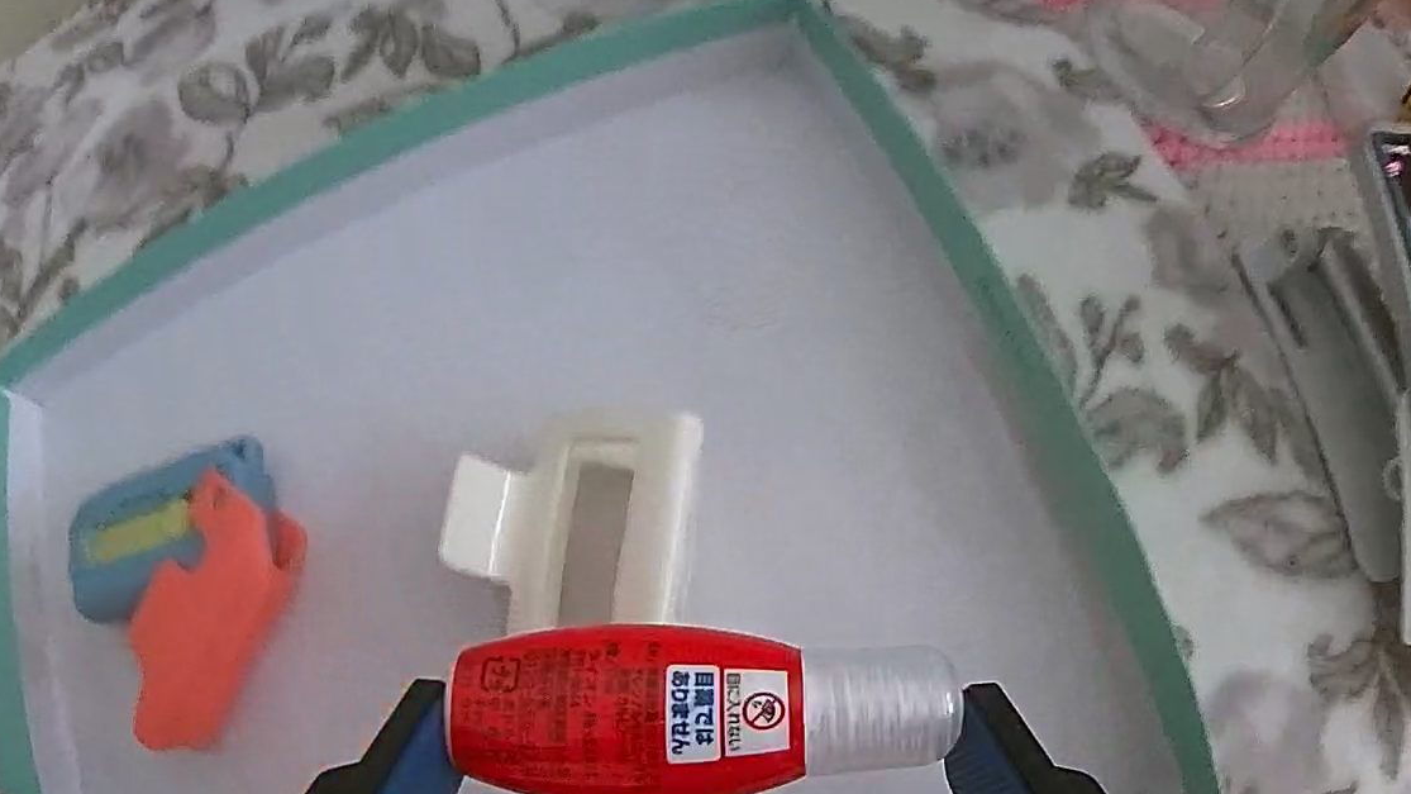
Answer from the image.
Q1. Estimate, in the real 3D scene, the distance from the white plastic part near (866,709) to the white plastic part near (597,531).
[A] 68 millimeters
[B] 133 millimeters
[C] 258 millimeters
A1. [A]

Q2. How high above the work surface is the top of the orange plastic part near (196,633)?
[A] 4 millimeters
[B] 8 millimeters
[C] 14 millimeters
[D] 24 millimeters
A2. [D]

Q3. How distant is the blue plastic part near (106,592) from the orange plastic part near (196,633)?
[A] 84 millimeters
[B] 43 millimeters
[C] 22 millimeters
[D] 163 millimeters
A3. [B]

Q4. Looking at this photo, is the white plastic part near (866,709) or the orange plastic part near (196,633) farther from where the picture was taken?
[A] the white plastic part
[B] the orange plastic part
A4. [B]

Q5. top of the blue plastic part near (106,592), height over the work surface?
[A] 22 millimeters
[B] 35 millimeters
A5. [A]

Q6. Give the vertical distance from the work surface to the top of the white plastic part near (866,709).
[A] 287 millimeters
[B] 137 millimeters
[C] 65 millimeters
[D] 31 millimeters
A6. [C]

